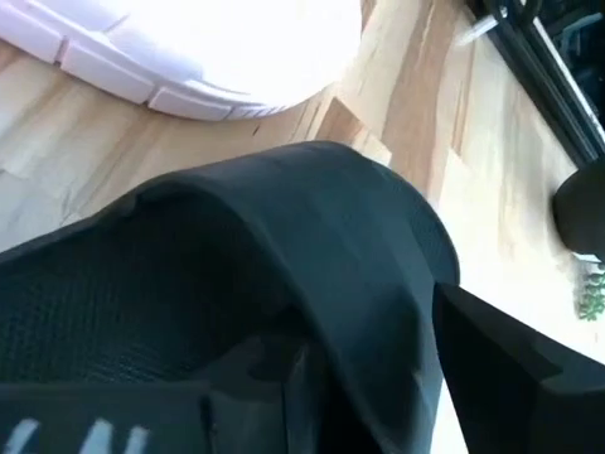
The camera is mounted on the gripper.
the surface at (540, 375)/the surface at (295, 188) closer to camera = the surface at (540, 375)
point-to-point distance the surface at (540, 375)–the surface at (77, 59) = 13.2 centimetres
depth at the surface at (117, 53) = 11.3 centimetres
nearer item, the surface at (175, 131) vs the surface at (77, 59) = the surface at (77, 59)
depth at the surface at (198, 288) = 12.3 centimetres
